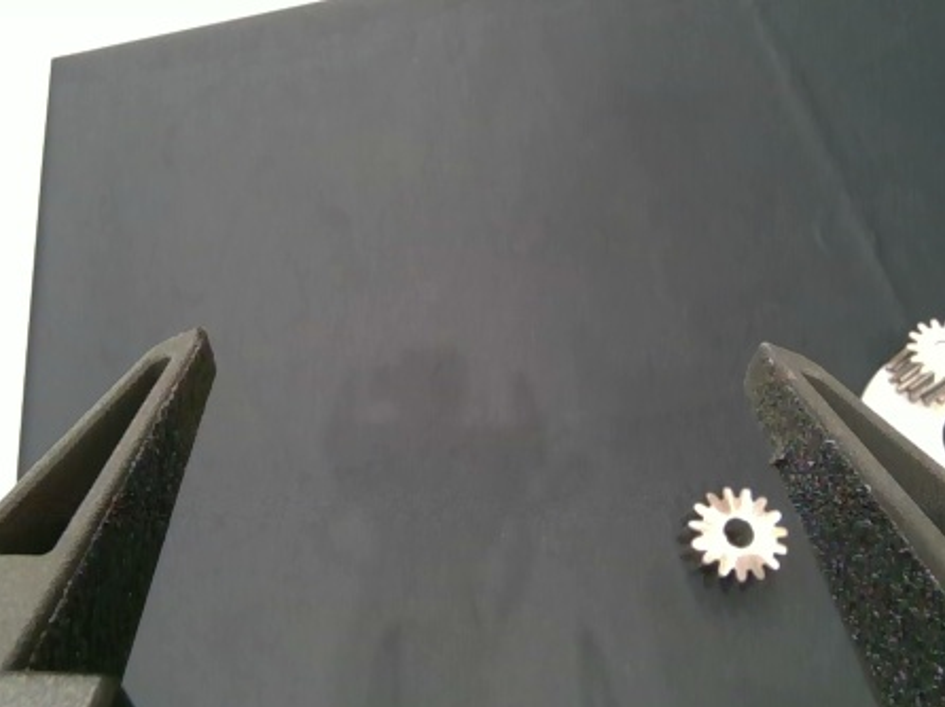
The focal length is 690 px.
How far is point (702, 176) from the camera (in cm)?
50.2
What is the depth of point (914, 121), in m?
0.507
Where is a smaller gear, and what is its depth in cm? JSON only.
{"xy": [736, 540], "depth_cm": 38.5}
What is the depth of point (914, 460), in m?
0.093
